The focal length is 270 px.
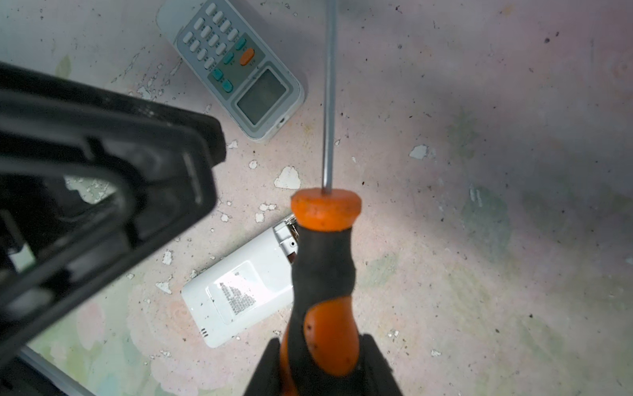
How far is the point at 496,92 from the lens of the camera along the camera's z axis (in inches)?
7.33

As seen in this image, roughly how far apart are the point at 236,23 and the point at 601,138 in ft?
0.871

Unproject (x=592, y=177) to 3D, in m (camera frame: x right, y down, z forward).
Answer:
(0.183, -0.014, 0.177)

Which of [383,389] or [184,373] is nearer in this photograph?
[383,389]

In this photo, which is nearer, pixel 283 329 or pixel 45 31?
pixel 283 329

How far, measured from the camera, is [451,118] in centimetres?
19.2

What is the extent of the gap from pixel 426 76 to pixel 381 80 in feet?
0.106

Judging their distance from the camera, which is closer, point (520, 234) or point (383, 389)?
point (383, 389)

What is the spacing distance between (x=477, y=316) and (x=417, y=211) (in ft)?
0.264

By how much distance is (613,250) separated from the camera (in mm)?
175

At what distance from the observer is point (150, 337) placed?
0.786ft

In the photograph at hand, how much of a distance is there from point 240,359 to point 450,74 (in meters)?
0.264

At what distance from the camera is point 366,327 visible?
0.204 metres

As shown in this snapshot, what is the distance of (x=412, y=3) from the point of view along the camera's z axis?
0.195m

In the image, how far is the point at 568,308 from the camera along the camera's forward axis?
0.591ft

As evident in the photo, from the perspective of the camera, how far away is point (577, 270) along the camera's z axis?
179 millimetres

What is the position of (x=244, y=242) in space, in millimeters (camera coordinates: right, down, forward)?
(-59, 34, 221)
